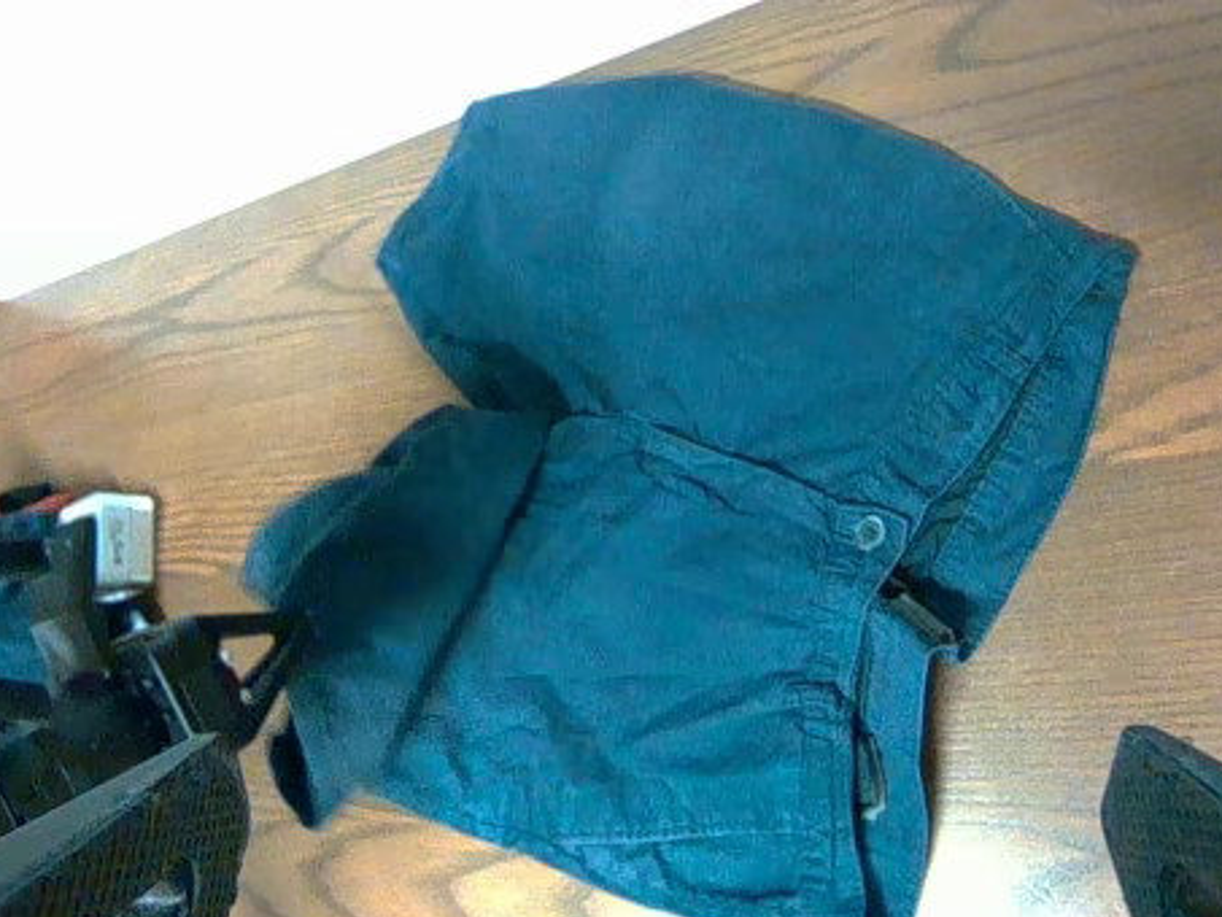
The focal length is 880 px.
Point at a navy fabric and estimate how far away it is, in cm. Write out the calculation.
Location: (764, 324)
Endpoints: (538, 857), (809, 106)
Size in the image = √((809 - 538)² + (857 - 106)²) = 798 px
Actual size ≈ 46.3 cm
Depth = focal length · actual size / size in the image = 880 · 46.3 / 798 = 51.1 cm
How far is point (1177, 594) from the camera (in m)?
0.399
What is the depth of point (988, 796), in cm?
41.5
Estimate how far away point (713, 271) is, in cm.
52.5
